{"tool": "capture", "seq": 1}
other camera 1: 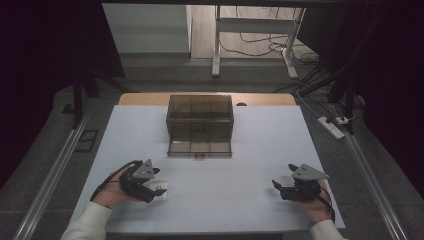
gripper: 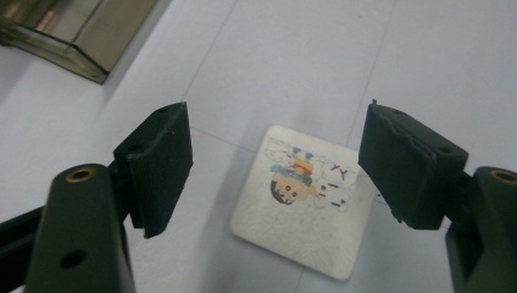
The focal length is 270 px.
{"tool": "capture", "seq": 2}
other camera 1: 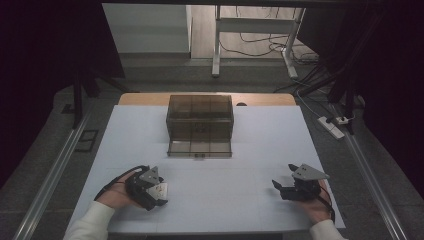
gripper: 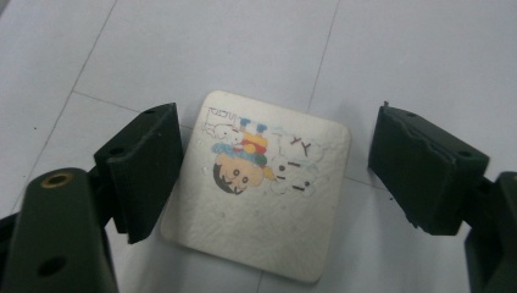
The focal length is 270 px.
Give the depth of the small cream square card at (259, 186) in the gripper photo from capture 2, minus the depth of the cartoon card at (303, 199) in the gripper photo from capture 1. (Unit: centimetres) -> -2.8 cm
